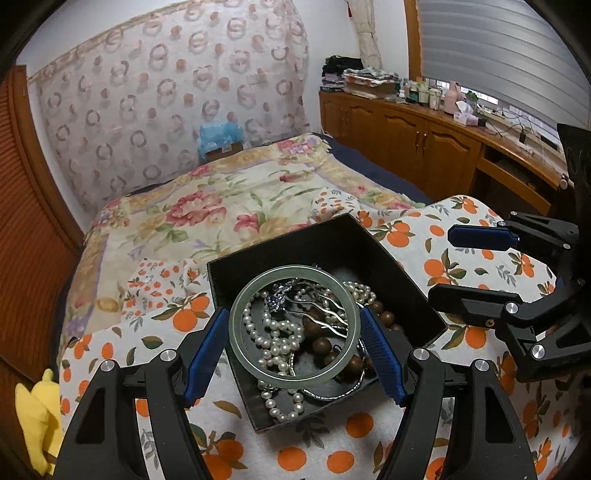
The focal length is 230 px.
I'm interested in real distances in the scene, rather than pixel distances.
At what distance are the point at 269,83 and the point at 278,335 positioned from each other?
1.985 meters

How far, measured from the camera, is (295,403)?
0.449 ft

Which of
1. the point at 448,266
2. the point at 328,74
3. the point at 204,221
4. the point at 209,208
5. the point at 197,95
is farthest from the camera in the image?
the point at 328,74

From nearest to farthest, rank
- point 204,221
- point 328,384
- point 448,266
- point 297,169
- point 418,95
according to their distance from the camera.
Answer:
point 328,384 → point 448,266 → point 204,221 → point 297,169 → point 418,95

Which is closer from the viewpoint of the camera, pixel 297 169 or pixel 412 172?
pixel 297 169

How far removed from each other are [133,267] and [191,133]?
4.514ft

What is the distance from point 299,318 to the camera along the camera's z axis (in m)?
0.181

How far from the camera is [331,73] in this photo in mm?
1532

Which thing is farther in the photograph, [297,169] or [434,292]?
[297,169]

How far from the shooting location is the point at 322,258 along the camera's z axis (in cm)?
20.9

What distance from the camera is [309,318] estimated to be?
168 mm

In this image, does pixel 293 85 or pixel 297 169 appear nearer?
pixel 297 169

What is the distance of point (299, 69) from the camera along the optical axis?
58.87 inches

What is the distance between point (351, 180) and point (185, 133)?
1433 mm

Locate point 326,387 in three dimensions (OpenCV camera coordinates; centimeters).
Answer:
(2.3, 10.1, 14.5)

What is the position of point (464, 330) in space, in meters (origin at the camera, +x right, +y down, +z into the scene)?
(0.159, 0.074, 0.160)

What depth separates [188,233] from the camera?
0.747 meters

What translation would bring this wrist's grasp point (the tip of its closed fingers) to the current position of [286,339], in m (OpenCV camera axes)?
(-0.007, 0.031, 0.031)

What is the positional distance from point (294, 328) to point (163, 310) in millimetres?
142

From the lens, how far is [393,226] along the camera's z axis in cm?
25.7

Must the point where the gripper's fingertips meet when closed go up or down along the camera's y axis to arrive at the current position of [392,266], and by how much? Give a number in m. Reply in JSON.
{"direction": "up", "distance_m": 0.023}

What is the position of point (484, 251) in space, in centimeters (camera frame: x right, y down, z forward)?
(24.5, 0.1, 21.9)

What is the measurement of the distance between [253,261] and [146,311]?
51.7 cm

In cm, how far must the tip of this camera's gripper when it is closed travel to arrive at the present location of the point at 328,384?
7.1

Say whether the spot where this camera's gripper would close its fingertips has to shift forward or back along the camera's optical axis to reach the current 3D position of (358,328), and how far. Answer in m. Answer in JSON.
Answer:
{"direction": "back", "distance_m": 0.020}

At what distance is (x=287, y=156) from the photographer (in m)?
1.133

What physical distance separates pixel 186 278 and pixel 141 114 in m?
1.592
